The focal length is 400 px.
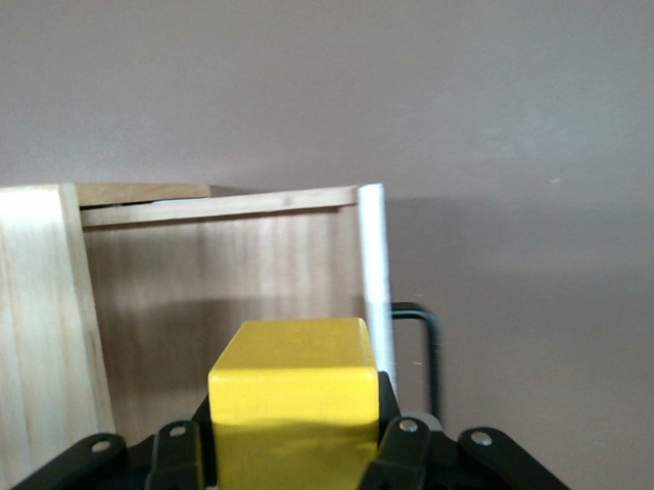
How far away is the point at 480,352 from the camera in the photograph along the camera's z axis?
0.390 m

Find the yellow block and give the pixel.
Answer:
(296,394)

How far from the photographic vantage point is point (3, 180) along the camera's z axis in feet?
1.249

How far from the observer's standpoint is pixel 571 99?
351mm

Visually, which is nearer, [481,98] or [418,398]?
[481,98]

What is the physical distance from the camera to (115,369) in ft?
0.843

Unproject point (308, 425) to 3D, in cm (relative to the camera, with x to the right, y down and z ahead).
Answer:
(-0.6, 5.2, 11.5)

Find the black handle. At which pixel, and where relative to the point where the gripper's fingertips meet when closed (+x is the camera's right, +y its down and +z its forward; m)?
[430,352], offset (0.073, 0.006, 0.079)

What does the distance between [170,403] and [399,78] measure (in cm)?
32.0

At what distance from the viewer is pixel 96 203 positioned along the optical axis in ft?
0.646

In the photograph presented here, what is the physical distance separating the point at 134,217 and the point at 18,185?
10.70 inches

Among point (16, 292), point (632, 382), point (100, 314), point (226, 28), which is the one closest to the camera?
point (16, 292)

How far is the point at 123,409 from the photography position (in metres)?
0.261

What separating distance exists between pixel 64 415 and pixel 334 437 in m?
0.146

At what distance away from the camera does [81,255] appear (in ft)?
0.594

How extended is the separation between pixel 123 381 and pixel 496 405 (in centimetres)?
34.3

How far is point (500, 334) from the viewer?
0.387m

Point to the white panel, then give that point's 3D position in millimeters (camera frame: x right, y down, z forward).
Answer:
(372, 276), at (21, 14, 193)

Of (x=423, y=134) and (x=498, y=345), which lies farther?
(x=498, y=345)

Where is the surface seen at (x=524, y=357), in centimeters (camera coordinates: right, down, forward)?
(19.3, 11.0, 38.9)

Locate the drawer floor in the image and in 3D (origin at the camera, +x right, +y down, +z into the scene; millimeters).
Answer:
[226,296], at (-65, 32, 250)
